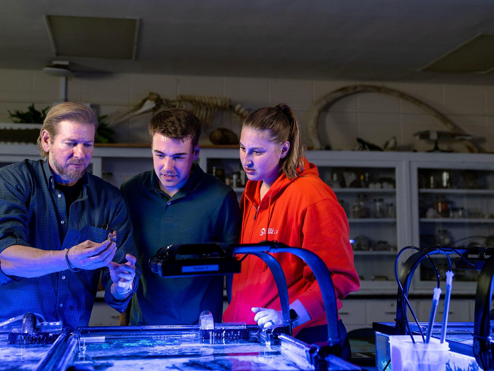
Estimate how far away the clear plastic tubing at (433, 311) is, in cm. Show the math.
Opposite edges: (438, 286), (424, 342)
Physical size ~ 13.4 cm
Apparent size = sqrt((438 - 424)**2 + (342 - 286)**2) = 58 px
Focal length ~ 570 px
Distance = focal length * physical size / apparent size = 570 * 13.4 / 58 = 131.7 cm
